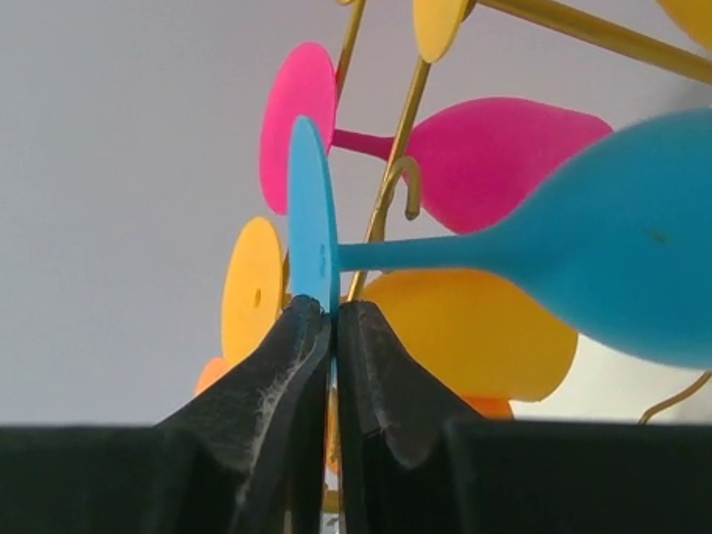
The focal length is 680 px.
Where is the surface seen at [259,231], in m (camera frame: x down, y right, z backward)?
(-0.017, -0.045, -0.314)

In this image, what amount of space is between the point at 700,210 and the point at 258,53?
344mm

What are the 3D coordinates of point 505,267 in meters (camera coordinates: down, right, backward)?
(0.000, 0.040, -0.182)

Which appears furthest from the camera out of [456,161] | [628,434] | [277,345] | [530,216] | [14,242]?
[14,242]

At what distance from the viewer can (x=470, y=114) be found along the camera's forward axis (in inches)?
12.83

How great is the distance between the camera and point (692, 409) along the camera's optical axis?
486mm

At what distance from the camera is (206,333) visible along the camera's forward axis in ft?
2.205

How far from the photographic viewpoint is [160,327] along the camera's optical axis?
654 mm

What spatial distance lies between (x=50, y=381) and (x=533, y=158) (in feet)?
1.882

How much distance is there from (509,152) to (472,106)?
3.0 cm

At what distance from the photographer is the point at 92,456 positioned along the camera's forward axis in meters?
0.033

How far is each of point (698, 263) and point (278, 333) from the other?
0.116 m

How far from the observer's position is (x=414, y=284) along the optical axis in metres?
0.338

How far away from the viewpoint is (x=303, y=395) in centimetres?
9.5

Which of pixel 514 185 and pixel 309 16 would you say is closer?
pixel 514 185

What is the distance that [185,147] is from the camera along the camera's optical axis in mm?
501

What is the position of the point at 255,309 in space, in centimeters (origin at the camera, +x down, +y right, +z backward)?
(2.0, -4.7, -31.3)

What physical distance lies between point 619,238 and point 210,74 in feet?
1.162

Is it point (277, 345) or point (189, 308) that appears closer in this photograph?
point (277, 345)

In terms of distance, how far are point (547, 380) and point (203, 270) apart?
0.348m

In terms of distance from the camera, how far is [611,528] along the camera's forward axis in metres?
0.032

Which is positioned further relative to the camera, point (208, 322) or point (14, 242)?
point (208, 322)

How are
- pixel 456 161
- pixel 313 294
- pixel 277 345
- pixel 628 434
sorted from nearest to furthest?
pixel 628 434, pixel 277 345, pixel 313 294, pixel 456 161
